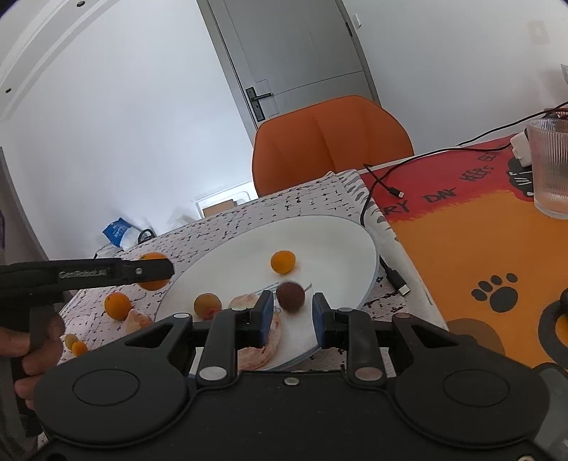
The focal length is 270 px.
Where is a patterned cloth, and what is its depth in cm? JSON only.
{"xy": [320, 199], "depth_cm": 42.7}
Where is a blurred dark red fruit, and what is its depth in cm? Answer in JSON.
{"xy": [290, 297], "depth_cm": 19.3}
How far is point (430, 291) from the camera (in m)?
0.191
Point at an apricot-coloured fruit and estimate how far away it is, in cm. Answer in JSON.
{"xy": [208, 304], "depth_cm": 22.7}
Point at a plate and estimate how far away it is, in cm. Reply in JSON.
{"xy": [320, 241], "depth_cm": 26.7}
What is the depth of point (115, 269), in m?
0.150
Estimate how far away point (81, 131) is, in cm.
152.2
